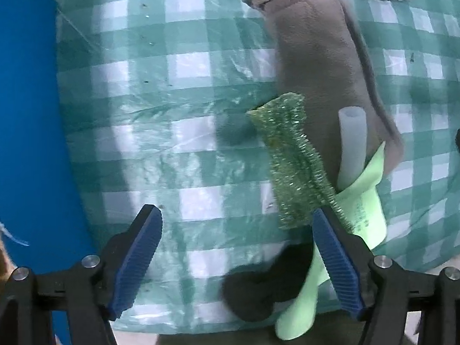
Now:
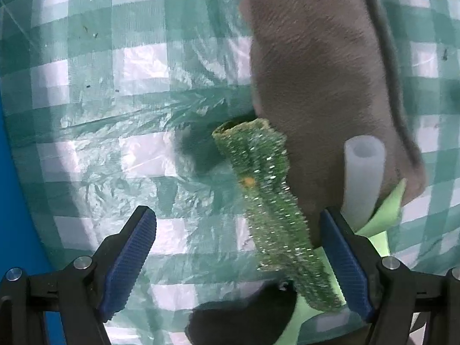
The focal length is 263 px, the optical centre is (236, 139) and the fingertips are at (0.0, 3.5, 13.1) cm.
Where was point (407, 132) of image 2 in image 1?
[383, 110]
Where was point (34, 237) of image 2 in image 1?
[80, 214]
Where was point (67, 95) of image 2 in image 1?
[127, 88]
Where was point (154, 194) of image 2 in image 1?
[197, 166]
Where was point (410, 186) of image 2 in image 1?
[390, 150]
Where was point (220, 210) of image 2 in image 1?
[249, 177]
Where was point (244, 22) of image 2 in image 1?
[265, 38]
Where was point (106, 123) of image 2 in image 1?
[160, 109]
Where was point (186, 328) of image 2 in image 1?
[217, 295]
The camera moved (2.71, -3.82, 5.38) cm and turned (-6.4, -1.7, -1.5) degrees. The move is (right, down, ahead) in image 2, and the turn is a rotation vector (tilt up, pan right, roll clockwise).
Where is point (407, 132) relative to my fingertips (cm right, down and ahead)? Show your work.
Same point in image 1: (383, 110)
Lens distortion: significant, but it mostly cancels in the depth
Corrected for the turn = (383, 110) rotated by (6.4, 1.7, 1.5) degrees = (397, 83)
Shift in y = 83 - 132 = -49 px
Pixels from centre = 83 - 139 = -56 px
Depth = (focal length * move down - pixels from centre * move ahead) / shift = (263 * (-3.82) - (-56) * 5.38) / (-49) = (-1004.66 - (-301.28)) / (-49) = -703.38 / (-49) = 14.4 cm
Right of the camera: about 11.2 cm
Down from the camera: about -0.4 cm
From the fingertips = (right, down, depth) - fingertips = (11.2, -0.4, 14.4) - (0.0, 3.5, 13.1) = (11.2, -3.9, 1.3) cm
Is that point where the fingertips would close? no
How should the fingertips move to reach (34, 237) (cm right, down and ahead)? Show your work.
Same point in image 1: (80, 214)
Lens distortion: too large to triangulate
Estimated depth: about 15.2 cm
Right of the camera: about -16.0 cm
Down from the camera: about 7.8 cm
From the fingertips = (right, down, depth) - fingertips = (-16.0, 7.8, 15.2) - (0.0, 3.5, 13.1) = (-16.0, 4.3, 2.1) cm
Is that point where the fingertips would close? no
